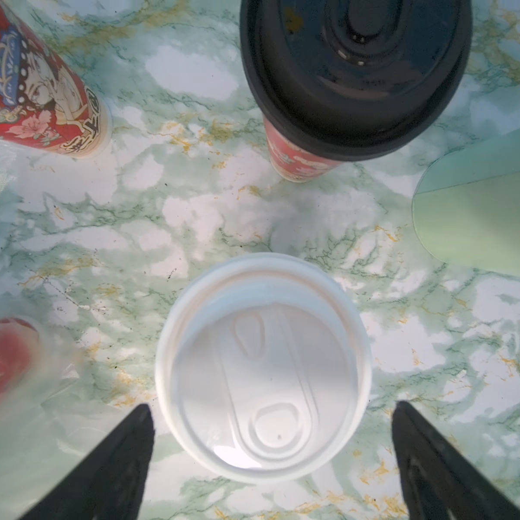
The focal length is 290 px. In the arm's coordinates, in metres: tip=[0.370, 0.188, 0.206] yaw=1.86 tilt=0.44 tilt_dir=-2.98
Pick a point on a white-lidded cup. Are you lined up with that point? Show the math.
White-lidded cup: at (293, 419)
Going straight down, the gripper lands at: (254, 304)
Gap right in the picture ≈ 0.013 m
Gap up in the picture ≈ -0.012 m
Picture right, in the arm's axes = (cos(yaw), sin(yaw)) = (cos(1.86), sin(1.86)) = (-0.285, 0.958)
Picture up, in the arm's axes = (-sin(yaw), cos(yaw)) = (-0.958, -0.285)
Move = gap right × picture right + gap up × picture up = 0.013 × (-0.285, 0.958) + (-0.012) × (-0.958, -0.285) = (0.008, 0.016) m
New position = tip + move = (0.370, 0.188) + (0.008, 0.016) = (0.378, 0.204) m
Length of the move = √(0.008² + 0.016²) = 0.018 m
Lined up (within 0.02 m)? 0.018 < 0.02, so yes
